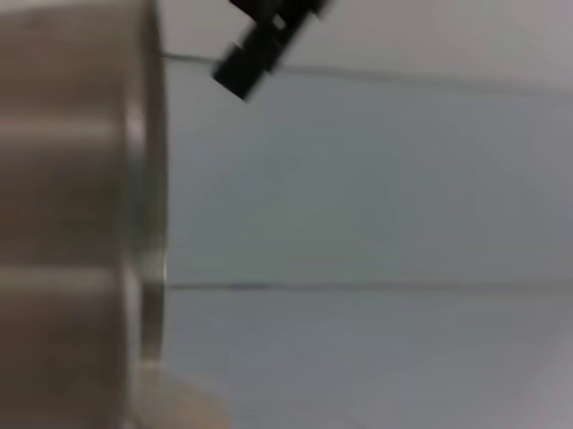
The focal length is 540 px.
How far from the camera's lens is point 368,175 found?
0.68 meters

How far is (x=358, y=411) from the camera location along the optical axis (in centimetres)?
48.8

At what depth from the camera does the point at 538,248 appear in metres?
0.60

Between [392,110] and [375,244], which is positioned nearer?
[375,244]

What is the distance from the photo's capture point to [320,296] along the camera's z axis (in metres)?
0.56

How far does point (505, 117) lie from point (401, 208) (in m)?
0.17

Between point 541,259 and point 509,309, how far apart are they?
0.234ft

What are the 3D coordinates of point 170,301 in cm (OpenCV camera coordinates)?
(-12.2, 8.6, 54.3)

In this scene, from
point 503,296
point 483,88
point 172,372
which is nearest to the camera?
point 172,372

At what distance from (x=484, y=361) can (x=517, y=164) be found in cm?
24.4

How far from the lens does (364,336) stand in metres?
0.54

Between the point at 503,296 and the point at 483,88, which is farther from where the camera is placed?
the point at 483,88

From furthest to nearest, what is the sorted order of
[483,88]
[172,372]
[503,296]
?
[483,88] > [503,296] > [172,372]

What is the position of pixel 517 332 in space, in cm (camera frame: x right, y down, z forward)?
(22.6, 11.8, 55.2)

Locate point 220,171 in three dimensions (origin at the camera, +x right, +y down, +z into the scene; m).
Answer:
(-0.088, -0.055, 0.664)

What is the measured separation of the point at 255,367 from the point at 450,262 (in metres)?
0.25

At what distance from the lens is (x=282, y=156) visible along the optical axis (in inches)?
27.18

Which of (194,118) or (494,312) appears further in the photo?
(194,118)

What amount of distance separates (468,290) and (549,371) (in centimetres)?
10.7

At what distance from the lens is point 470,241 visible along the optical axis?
615 mm

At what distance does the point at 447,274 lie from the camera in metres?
0.59

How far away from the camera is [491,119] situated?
2.188ft

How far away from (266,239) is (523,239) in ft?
0.94
